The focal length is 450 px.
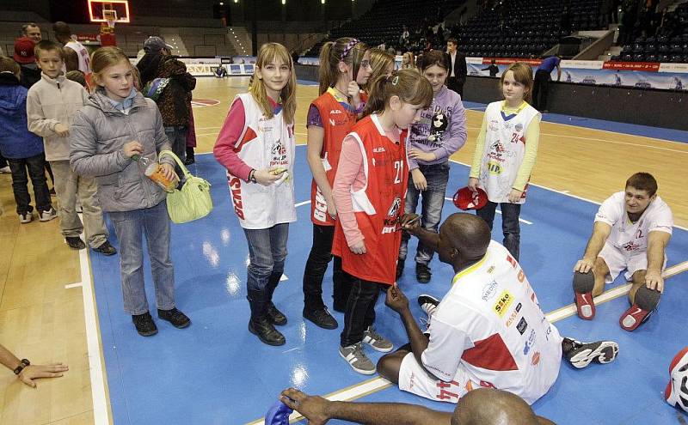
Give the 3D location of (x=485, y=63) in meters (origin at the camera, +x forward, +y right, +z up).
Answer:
(15.32, 4.82, 5.09)

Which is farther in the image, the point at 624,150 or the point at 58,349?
the point at 624,150

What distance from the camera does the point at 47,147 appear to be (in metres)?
4.07

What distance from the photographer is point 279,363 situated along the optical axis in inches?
109

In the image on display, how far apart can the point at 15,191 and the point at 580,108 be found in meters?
13.0

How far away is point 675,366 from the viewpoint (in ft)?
8.06

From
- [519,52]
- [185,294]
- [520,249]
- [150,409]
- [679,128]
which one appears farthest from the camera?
[519,52]

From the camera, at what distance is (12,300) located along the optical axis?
3459mm

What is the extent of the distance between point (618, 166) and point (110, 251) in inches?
293

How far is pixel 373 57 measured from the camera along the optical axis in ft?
8.96

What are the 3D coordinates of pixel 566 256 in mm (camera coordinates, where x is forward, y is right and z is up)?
(4336, 2142, -423)

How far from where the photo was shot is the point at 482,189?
3.69m

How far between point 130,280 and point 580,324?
3.14m

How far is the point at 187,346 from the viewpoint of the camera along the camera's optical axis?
295 cm

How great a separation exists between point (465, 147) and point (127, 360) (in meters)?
7.63

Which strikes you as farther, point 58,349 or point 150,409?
point 58,349

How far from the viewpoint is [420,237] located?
254cm

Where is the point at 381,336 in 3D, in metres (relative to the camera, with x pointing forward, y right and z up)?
(3.10, 0.26, -0.85)

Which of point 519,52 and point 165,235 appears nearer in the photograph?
point 165,235

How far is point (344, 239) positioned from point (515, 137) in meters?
1.71

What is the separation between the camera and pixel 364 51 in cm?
268

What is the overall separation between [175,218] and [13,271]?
2120mm

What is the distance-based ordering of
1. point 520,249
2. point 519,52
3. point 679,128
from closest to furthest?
point 520,249 → point 679,128 → point 519,52
